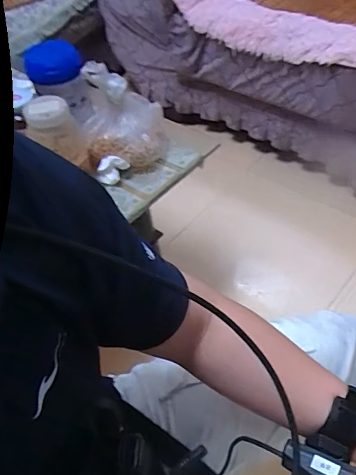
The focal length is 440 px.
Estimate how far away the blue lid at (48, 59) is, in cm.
86.5
